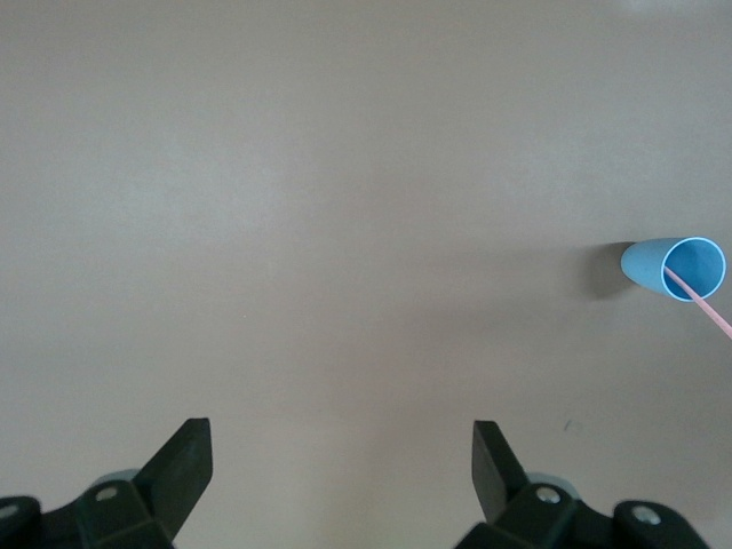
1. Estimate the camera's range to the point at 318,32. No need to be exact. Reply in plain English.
Maybe 0.57 m.
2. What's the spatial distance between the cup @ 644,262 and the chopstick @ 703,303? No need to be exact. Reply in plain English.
approx 0.09 m
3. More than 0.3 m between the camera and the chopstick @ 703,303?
yep
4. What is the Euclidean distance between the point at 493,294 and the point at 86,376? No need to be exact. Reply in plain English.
Looks like 0.59 m.
